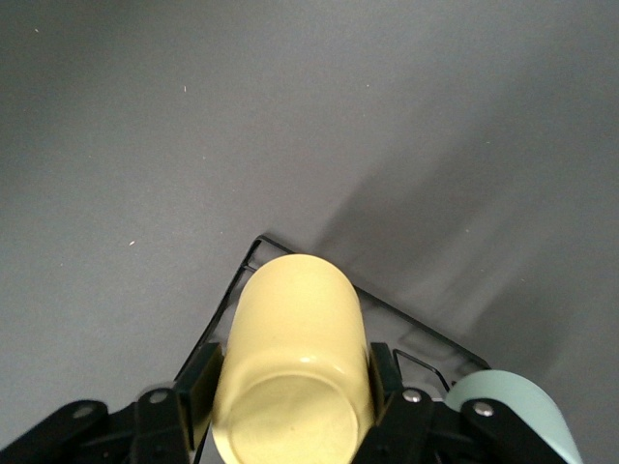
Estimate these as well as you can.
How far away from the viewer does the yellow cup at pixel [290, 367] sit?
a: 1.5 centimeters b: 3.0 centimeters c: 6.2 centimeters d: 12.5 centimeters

d

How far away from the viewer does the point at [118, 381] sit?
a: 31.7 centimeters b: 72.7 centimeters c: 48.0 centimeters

a

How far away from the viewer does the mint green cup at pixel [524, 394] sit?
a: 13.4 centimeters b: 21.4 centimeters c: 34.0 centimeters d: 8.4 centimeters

b

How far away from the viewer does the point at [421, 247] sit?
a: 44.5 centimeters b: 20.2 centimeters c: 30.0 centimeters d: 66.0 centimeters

c

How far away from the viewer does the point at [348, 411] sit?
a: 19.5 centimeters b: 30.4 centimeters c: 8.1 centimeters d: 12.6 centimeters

d

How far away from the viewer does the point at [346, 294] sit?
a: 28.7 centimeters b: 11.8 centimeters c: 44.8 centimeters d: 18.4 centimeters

d

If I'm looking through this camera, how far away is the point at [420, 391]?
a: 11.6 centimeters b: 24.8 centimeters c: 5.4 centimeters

a

